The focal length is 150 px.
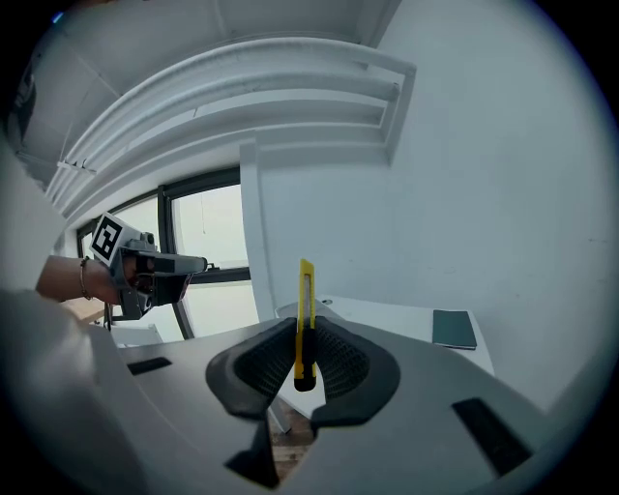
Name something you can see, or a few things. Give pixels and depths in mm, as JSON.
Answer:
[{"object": "yellow utility knife", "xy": [305, 319], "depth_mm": 110}]

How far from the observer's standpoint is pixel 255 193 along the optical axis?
828 millimetres

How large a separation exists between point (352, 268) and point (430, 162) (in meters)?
0.777

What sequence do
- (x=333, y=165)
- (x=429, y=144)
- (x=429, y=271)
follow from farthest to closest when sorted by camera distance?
(x=333, y=165)
(x=429, y=271)
(x=429, y=144)

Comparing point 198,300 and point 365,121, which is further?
point 198,300

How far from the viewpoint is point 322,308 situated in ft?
1.871

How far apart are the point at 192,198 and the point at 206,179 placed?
0.228 metres

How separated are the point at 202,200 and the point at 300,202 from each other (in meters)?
0.908

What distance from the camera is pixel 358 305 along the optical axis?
0.695 m

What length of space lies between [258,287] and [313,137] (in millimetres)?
1063

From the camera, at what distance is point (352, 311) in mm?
650

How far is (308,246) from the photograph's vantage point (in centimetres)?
90.7

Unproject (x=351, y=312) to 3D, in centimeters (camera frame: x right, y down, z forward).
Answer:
(20.1, 32.3, 64.2)

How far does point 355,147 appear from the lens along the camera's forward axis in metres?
0.911

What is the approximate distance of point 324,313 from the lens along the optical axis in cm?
52.8

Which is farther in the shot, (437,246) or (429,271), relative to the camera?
(429,271)

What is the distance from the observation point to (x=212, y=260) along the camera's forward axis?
3.731ft

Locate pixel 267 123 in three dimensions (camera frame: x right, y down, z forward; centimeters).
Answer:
(-29.5, -86.0, 83.7)
